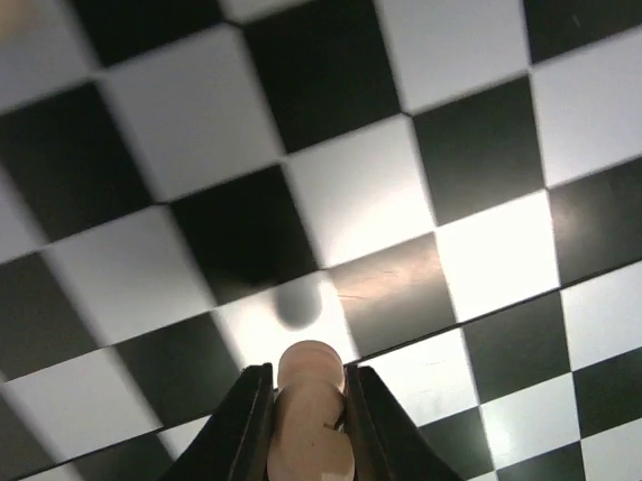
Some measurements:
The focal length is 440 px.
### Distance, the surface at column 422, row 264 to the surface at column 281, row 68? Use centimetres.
6.2

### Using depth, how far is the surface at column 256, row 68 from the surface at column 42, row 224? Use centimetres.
6.4

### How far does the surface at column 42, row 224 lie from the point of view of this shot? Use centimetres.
10.4

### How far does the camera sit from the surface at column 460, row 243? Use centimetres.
12.0

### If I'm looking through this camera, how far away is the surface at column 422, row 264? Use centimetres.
12.1

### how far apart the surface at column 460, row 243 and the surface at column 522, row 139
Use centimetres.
3.1

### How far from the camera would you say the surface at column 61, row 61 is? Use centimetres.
9.2

